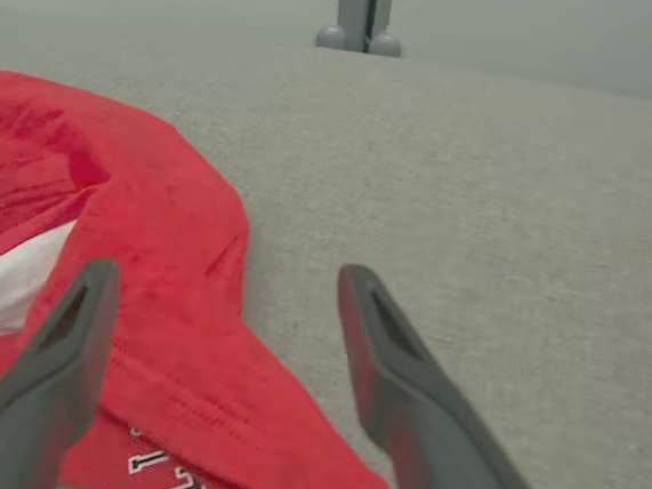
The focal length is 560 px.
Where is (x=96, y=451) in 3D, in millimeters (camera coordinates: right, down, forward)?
(-74, 68, 173)

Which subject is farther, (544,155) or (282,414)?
(544,155)

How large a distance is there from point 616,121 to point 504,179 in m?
0.109

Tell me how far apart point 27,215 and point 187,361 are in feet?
0.268

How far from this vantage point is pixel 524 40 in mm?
661

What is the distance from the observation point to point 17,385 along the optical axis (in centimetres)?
7.0

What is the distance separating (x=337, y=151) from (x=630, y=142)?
0.168 metres

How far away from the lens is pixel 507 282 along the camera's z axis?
0.812 feet

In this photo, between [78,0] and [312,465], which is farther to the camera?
[78,0]

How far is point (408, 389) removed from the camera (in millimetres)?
81

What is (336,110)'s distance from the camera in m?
0.344

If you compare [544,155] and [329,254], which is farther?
[544,155]

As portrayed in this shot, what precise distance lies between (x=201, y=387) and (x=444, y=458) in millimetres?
107

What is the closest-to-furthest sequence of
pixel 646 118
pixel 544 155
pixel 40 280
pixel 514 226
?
pixel 40 280 → pixel 514 226 → pixel 544 155 → pixel 646 118

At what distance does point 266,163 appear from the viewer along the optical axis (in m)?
0.295

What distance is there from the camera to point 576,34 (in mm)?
641

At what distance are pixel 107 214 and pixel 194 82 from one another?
0.196 metres

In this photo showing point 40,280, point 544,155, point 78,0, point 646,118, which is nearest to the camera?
point 40,280

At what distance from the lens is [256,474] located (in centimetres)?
15.4

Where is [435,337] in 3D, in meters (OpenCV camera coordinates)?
(0.041, 0.035, 0.224)

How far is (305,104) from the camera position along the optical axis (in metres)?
0.346

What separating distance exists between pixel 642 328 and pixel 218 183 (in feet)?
0.581

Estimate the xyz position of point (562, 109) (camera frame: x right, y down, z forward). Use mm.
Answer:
(143, -84, 370)
